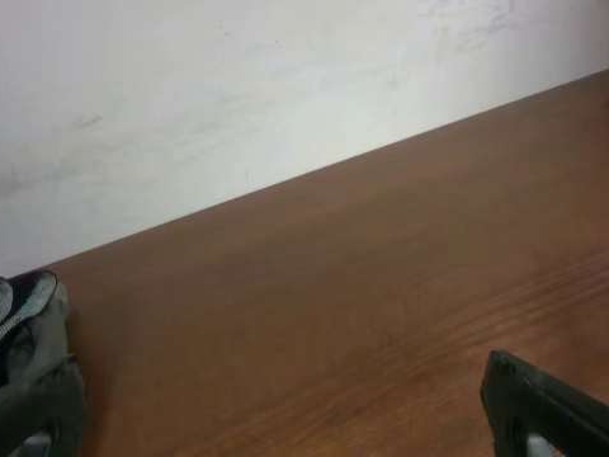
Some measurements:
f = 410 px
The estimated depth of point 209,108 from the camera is 0.571 meters.
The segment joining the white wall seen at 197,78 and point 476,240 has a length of 0.404 meters.
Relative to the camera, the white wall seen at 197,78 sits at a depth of 0.549 meters.
